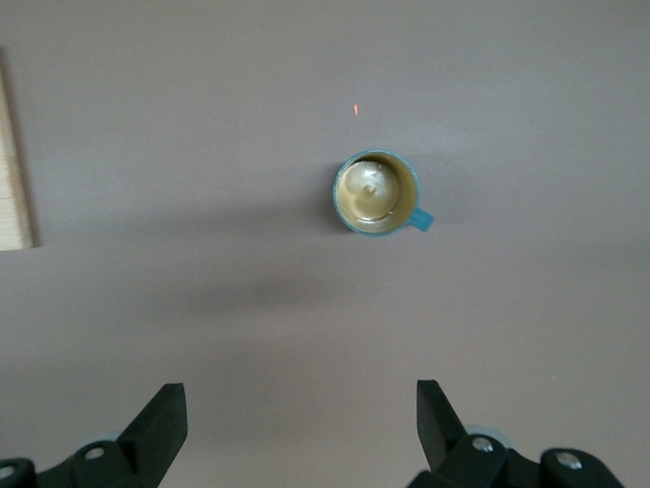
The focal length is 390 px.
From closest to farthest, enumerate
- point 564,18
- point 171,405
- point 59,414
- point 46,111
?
point 171,405 → point 564,18 → point 46,111 → point 59,414

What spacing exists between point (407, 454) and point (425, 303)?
0.21 meters

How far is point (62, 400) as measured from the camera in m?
0.53

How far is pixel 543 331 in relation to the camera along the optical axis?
48.6 centimetres

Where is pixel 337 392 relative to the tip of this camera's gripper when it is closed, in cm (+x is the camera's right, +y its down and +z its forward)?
(2.4, 13.1, 34.6)

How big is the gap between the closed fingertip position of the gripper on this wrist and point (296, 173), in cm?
33.7

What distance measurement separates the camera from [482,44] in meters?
0.44

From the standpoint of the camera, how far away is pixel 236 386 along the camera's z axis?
1.684 feet

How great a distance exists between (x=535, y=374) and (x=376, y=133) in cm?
36.2

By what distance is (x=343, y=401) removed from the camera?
1.676 feet

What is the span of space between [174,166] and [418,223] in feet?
0.97

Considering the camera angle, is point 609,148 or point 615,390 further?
point 615,390

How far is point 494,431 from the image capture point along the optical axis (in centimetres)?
50.9

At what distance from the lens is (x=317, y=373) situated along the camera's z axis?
0.51 meters

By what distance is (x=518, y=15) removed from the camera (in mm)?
430

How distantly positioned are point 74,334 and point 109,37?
371mm

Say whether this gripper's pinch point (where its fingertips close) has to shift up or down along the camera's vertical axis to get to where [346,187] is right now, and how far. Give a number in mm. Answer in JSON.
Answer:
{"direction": "up", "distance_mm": 128}

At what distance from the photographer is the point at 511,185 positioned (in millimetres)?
459

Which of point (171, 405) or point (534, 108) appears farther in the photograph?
point (534, 108)

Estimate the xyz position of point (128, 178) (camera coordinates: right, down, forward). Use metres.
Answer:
(-0.242, -0.082, 0.474)

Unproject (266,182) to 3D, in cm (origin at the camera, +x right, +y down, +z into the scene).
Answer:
(-7.3, -7.5, 46.9)

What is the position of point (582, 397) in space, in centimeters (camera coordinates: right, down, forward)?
(32.6, 19.3, 49.7)

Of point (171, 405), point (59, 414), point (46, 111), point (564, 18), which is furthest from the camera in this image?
point (59, 414)

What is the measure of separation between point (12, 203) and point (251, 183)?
29.0 centimetres

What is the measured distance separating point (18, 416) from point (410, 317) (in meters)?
0.55

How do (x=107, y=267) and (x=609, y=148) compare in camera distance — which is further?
(x=107, y=267)

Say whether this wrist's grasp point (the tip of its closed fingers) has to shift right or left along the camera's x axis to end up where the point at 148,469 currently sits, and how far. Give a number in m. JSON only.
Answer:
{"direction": "left", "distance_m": 0.043}
